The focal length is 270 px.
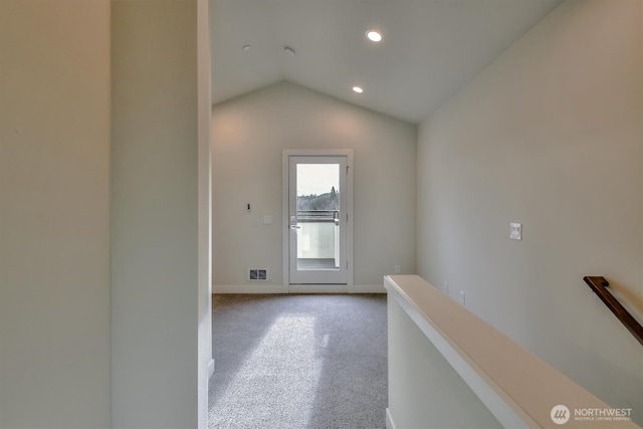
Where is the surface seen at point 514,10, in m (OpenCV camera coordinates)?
(1.19, -1.26, 1.67)

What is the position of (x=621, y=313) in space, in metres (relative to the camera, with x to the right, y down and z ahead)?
(1.30, 0.43, 1.17)

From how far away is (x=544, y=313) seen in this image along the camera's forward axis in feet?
5.47

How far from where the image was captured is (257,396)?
179 cm

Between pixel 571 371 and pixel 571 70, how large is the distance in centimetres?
164

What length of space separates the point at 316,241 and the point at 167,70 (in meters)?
3.18

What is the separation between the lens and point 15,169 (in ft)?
2.42

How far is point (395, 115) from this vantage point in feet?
12.5

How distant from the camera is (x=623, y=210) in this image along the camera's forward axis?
1218 mm

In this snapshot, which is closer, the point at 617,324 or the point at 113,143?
the point at 113,143

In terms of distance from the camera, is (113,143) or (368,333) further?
(368,333)

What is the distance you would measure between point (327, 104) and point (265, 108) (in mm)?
898

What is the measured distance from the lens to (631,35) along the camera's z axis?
1.18 meters

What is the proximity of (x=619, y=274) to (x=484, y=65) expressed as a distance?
1.84 metres

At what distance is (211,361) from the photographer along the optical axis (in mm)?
2068

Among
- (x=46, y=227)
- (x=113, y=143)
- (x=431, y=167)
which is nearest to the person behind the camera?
(x=46, y=227)

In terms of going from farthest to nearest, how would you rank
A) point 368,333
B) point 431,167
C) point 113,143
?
1. point 431,167
2. point 368,333
3. point 113,143

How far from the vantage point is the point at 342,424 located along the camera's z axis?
5.13 feet

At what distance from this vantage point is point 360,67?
2.90 m

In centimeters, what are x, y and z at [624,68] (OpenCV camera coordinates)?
(136, -65, 121)

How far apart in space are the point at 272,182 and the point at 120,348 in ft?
10.1

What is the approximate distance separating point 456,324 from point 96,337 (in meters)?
1.24

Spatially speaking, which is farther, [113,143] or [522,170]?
[522,170]
